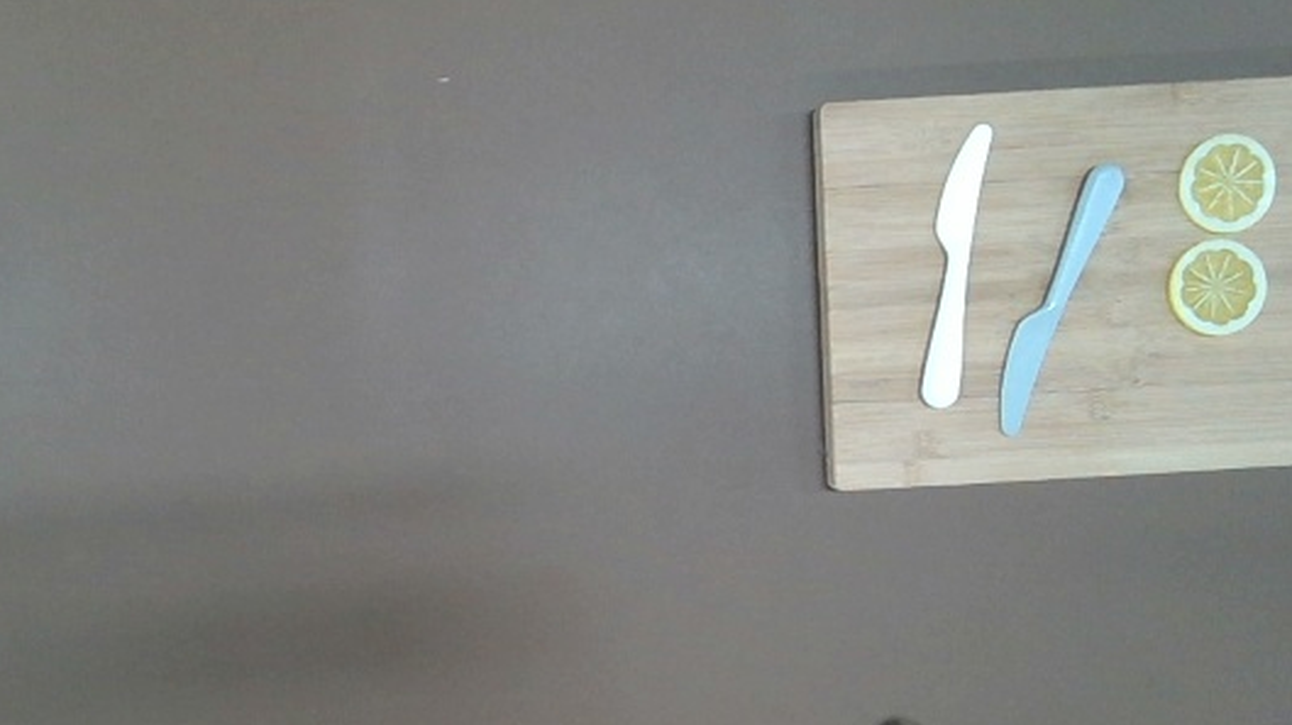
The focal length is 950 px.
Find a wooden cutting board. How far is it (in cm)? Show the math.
Position in the image: (1141, 394)
Opposite edges: (1054, 92), (1074, 475)
Size in the image = √((1074 − 1054)² + (475 − 92)²) = 384 px
Real size ≈ 23.5 cm
Distance = focal length × real size ÷ size in the image = 950 × 23.5 ÷ 384 = 58.1 cm
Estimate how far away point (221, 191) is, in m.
0.590
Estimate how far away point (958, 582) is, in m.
0.600
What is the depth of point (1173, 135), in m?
0.569
